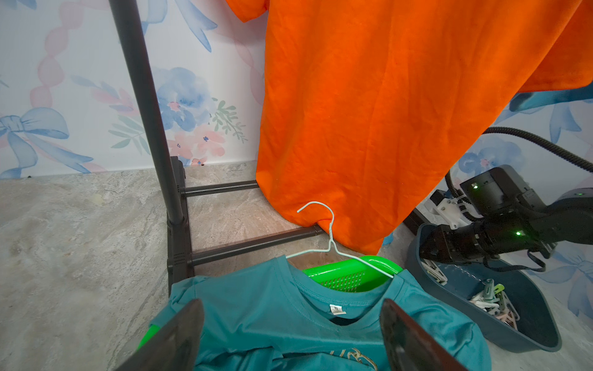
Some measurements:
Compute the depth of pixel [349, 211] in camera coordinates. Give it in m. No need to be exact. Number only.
0.43
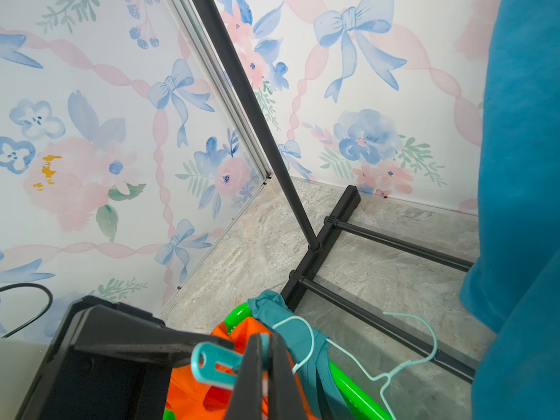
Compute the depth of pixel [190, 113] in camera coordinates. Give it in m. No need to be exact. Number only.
0.67
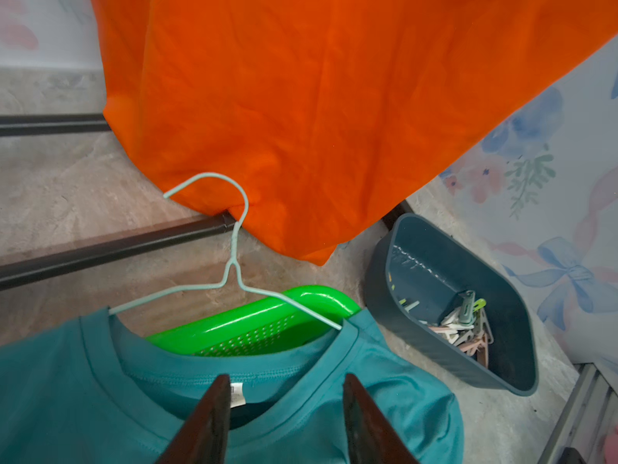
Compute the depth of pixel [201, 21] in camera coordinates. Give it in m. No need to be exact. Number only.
0.19
